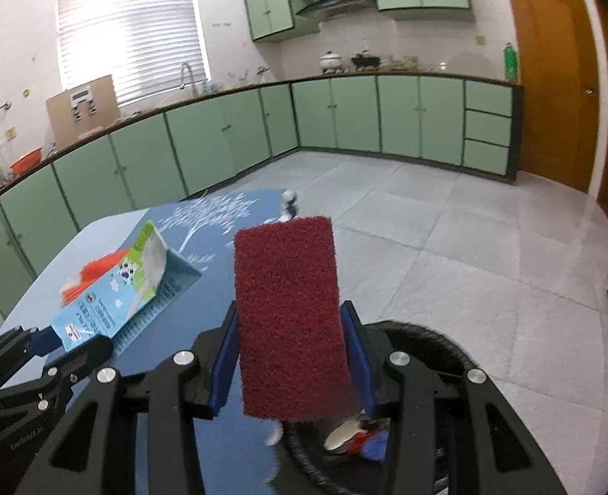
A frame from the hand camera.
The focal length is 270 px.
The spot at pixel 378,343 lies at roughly 9 centimetres from the camera.
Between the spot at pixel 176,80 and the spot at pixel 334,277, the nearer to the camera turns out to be the spot at pixel 334,277.
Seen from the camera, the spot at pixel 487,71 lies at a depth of 151 centimetres.
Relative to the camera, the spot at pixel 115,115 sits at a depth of 138 centimetres.
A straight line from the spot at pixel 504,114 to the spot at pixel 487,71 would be 64 centimetres long.
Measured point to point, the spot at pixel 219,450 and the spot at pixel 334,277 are 18 centimetres apart.
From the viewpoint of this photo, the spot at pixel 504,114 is 130 centimetres away.
